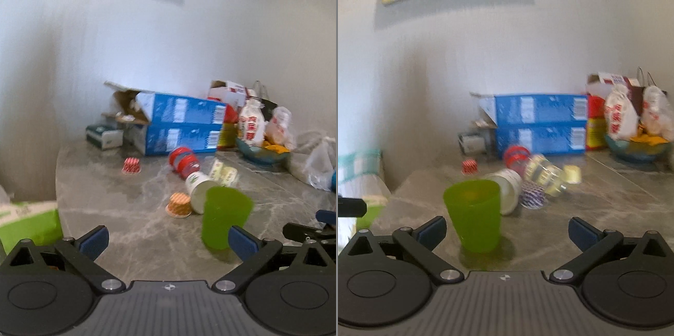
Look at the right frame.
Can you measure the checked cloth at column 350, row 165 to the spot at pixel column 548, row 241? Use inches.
about 37.5 inches

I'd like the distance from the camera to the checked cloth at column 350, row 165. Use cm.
about 71.6 centimeters

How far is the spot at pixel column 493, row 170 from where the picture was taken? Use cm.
about 53.9 centimeters

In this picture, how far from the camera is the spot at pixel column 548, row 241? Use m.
about 0.252 meters

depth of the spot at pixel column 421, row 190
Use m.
about 0.447 meters

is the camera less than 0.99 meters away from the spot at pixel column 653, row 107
yes

